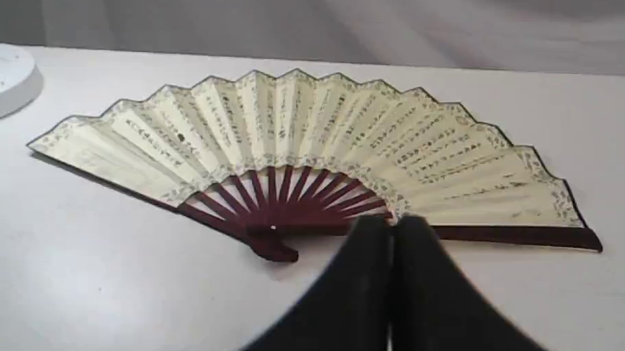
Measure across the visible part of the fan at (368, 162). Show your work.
Physical span ≈ 48.9 cm
Edges: (80, 173), (539, 156)
Apparent span = √((539 − 80)² + (173 − 156)²) = 459 px
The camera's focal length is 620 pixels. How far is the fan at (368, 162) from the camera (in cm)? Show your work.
Distance from the camera = focal length × physical span ÷ apparent span = 620 × 48.9 ÷ 459 = 66.1 cm
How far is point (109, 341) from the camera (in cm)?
49.2
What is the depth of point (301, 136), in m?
0.710
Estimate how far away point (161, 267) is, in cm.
55.3
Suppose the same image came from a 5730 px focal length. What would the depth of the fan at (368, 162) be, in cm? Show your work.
Distance from the camera = focal length × physical span ÷ apparent span = 5730 × 48.9 ÷ 459 = 610.5 cm
